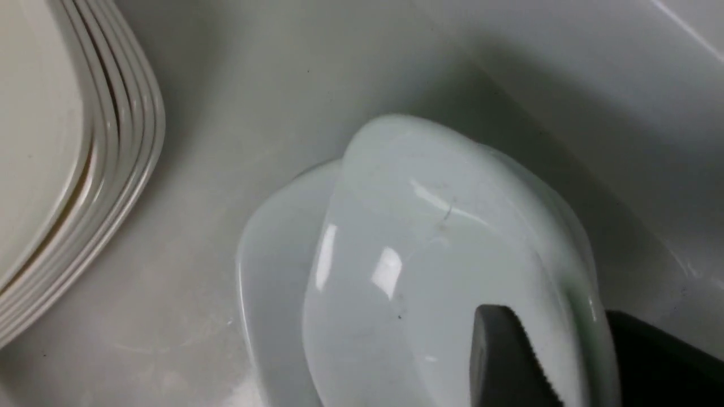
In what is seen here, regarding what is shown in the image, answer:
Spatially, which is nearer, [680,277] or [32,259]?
[680,277]

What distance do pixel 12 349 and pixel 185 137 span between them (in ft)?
0.665

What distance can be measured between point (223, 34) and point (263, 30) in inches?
0.96

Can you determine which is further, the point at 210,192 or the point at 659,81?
the point at 210,192

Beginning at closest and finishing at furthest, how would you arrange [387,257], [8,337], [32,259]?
[387,257] < [32,259] < [8,337]

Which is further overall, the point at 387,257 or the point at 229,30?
the point at 229,30

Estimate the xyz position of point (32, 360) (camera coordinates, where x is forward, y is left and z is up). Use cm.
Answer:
(34.3, 22.1, -10.1)

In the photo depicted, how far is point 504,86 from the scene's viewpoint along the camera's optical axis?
0.230 metres

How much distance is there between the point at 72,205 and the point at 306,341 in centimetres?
12.4

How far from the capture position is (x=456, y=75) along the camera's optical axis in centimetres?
23.6

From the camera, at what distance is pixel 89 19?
0.250 m

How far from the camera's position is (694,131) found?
207 mm

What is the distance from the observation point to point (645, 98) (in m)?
0.211

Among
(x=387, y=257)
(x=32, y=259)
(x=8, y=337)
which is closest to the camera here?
(x=387, y=257)

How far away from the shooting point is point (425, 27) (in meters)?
0.237

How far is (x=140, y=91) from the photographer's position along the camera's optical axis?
251 millimetres

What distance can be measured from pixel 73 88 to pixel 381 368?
6.96 inches

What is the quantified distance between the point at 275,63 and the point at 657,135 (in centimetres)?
18.1

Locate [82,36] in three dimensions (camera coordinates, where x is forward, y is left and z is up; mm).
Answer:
(238, 130, 81)

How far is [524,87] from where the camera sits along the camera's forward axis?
0.226 metres

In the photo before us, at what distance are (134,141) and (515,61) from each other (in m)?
0.181

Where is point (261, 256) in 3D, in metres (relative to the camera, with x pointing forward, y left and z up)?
(0.209, 0.042, -0.019)

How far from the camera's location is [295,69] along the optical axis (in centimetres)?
26.2
